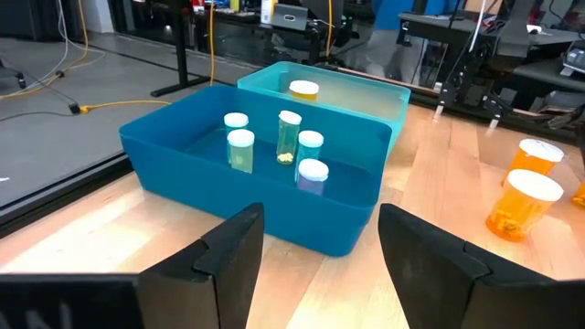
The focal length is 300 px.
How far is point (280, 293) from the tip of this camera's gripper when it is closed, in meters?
0.149

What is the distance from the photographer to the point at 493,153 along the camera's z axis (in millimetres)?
487

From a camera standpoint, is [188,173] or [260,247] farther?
[188,173]

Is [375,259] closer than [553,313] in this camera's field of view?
No

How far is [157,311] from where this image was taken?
42 mm

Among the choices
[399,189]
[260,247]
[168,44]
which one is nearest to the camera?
[260,247]

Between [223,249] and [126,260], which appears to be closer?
[223,249]

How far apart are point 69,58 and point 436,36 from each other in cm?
313.1

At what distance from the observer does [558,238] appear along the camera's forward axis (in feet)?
1.057

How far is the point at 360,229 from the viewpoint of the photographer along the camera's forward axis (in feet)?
0.806

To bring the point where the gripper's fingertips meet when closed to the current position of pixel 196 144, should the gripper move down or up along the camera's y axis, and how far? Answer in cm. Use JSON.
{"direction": "up", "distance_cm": 5.0}

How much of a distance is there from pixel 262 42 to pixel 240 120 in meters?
2.921

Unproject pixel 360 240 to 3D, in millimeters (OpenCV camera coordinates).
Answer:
(64, 72, 289)

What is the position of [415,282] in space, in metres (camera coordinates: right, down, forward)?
(0.032, 0.031, 0.078)

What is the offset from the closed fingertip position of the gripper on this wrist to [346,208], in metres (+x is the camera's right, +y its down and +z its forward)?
(0.030, 0.013, 0.121)

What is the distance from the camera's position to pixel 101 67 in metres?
2.649

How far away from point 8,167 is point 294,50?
6.282 ft

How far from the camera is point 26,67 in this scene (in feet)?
7.800

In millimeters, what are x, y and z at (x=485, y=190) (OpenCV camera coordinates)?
(254, 31, 391)

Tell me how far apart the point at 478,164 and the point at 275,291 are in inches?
14.99

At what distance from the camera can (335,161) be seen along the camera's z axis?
0.410 m

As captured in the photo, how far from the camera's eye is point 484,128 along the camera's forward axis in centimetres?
58.6

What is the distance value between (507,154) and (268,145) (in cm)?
39.9

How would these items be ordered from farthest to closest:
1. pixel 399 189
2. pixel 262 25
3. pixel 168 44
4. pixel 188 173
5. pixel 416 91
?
pixel 168 44
pixel 262 25
pixel 416 91
pixel 399 189
pixel 188 173

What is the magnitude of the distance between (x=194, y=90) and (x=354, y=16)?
1638 millimetres

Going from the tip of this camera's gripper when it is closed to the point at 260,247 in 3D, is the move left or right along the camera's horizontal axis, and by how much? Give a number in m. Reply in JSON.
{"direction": "left", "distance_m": 0.022}

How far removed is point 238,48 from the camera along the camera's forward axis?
10.124ft
